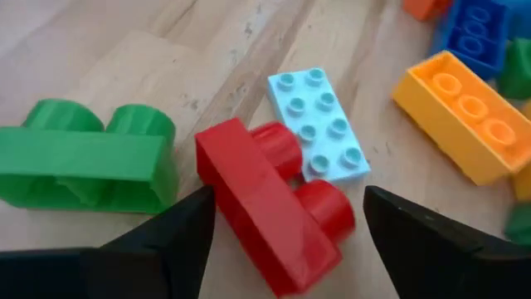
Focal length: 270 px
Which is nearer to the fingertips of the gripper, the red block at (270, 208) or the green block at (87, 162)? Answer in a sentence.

Between the green block at (87, 162) and the red block at (270, 208), the end-of-arm tool is nearest to the red block.

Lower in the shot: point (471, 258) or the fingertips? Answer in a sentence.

Point (471, 258) is lower in the shot.

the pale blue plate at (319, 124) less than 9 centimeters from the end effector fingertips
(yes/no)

Yes.

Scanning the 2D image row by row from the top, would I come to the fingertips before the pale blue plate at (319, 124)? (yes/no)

No.

